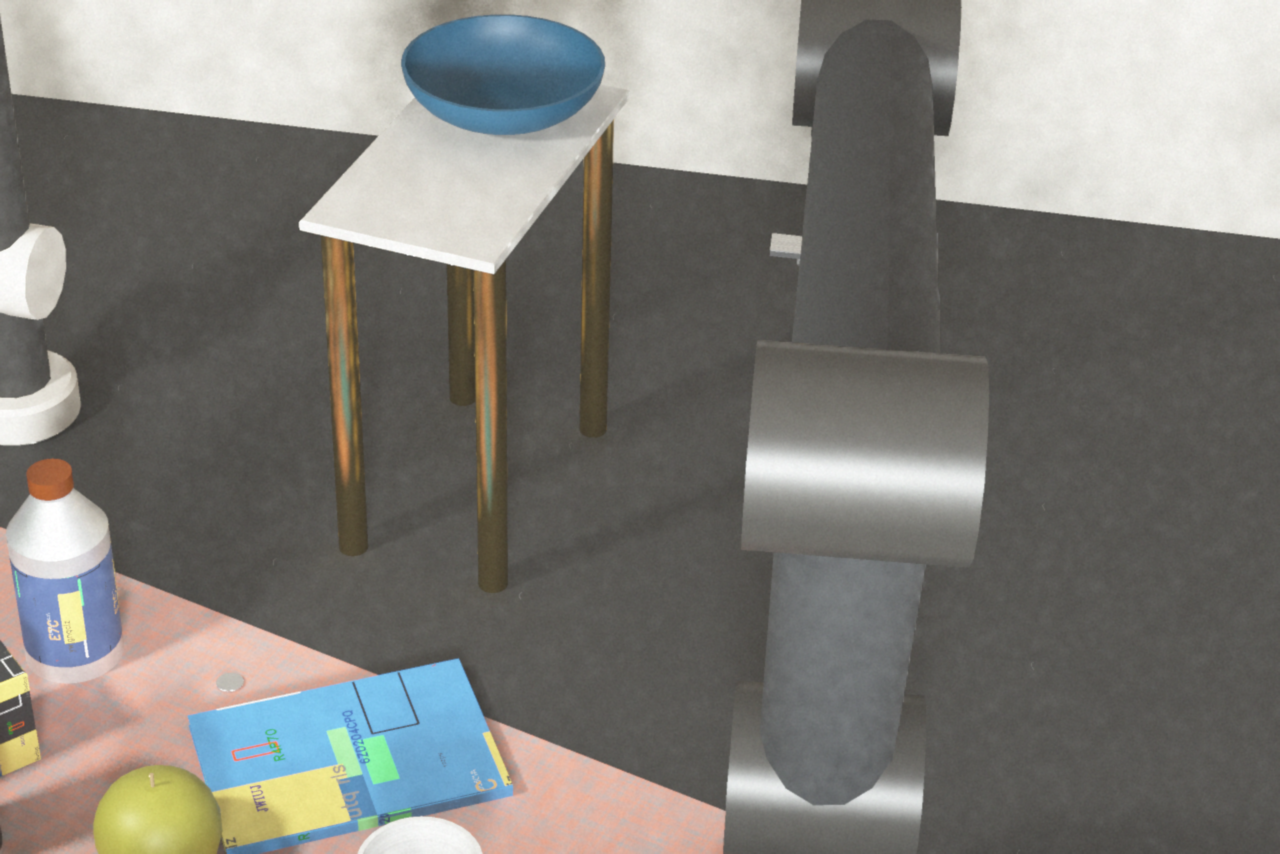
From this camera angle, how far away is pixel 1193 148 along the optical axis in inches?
87.22

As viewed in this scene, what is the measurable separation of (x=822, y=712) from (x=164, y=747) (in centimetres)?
55.9

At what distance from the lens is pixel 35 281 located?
187.7 cm

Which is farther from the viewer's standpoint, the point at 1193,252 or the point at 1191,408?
the point at 1193,252

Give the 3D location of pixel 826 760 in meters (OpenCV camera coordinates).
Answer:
(0.104, 0.185, 1.361)

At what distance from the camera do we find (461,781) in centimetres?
164.6

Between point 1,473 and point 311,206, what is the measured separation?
17.90 inches

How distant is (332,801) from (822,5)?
2.098 feet

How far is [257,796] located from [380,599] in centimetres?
22.5

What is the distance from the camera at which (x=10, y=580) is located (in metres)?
1.815

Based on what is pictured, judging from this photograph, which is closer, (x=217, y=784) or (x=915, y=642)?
(x=217, y=784)

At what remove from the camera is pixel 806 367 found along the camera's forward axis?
1.170 metres

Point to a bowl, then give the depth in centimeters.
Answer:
(503, 72), 182.6 centimeters

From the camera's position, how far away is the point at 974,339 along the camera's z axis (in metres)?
2.107

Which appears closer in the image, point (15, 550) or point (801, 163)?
point (15, 550)

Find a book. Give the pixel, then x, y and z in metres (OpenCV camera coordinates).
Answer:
(347, 757), at (-0.198, 0.224, 1.662)

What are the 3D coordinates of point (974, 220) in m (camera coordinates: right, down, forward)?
(0.309, -0.191, 2.264)

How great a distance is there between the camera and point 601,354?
193.2cm

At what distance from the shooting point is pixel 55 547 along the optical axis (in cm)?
166.1
